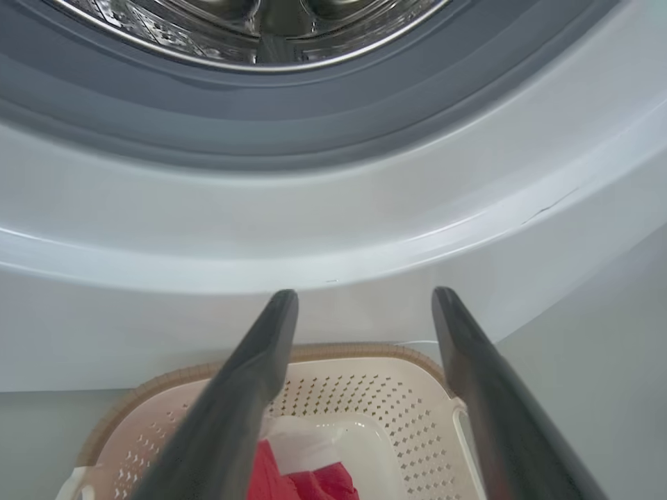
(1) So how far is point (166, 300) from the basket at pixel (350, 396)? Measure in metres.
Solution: 0.230 metres.
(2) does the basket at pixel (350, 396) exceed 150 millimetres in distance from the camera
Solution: Yes.
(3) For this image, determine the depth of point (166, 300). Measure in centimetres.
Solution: 22.5 centimetres.
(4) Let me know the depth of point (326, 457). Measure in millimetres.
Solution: 342 millimetres.
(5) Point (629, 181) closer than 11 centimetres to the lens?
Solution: No.
